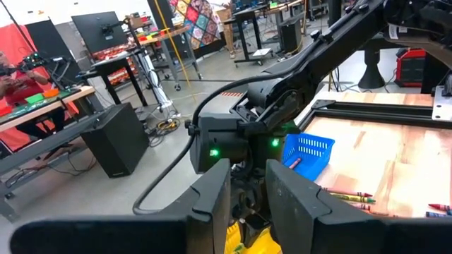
How far are the fingers' ends from the red crayon at (441, 207) (metres)? A rough figure will do. Digits only.
0.44

